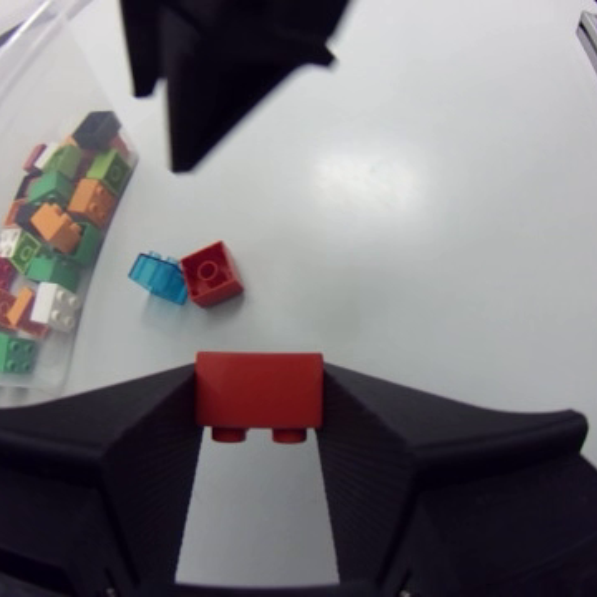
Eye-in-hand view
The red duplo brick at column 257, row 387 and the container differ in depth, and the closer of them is the red duplo brick.
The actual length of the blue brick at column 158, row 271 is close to 3.9 cm.
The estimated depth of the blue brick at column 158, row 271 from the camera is 24.0 cm.
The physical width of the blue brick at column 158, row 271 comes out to 2.6 cm.
